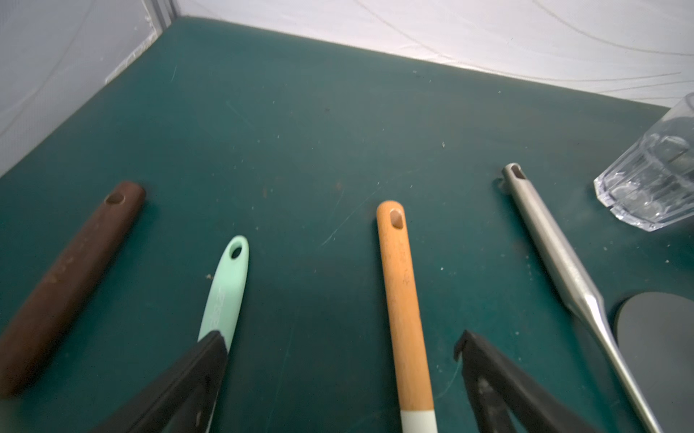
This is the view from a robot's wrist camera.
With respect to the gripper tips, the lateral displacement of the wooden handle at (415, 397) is 3.7 cm right.
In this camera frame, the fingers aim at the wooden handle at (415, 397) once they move down.
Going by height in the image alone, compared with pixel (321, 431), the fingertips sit higher.
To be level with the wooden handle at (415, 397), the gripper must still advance 0.8 cm.
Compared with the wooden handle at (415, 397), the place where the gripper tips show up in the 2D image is higher.
